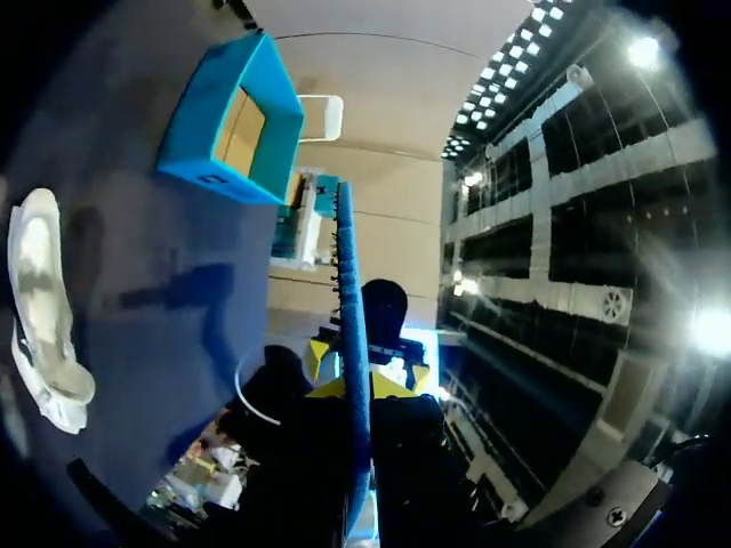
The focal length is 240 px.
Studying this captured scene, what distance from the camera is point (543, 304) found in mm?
3463

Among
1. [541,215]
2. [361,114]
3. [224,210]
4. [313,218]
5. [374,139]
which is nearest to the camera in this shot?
[224,210]

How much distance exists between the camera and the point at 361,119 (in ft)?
7.228

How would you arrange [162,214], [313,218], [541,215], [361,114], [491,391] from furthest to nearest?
[491,391] → [541,215] → [361,114] → [313,218] → [162,214]

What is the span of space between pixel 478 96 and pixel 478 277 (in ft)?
14.401

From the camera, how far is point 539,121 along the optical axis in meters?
3.140

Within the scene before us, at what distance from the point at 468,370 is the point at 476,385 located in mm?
484

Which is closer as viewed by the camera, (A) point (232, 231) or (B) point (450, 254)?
(A) point (232, 231)

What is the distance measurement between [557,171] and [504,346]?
366.2 centimetres

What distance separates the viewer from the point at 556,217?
10.389 feet

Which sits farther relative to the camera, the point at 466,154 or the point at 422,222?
the point at 466,154

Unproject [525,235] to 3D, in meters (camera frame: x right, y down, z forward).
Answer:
(3.271, -0.890, 4.008)

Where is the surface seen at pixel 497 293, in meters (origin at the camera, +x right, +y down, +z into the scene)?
(2.985, 0.311, 4.791)

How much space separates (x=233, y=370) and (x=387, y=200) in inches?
85.60

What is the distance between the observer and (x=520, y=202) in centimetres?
412.3

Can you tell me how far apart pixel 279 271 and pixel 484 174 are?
5.723 m

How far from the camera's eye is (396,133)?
232.5cm

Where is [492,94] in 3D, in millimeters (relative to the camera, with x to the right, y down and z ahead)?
(2775, -3982, 3451)

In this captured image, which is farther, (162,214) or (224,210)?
(224,210)

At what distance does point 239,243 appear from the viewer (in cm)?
66.2

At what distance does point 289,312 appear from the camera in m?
2.183

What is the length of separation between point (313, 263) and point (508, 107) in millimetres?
5523

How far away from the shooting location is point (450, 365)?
5906 mm
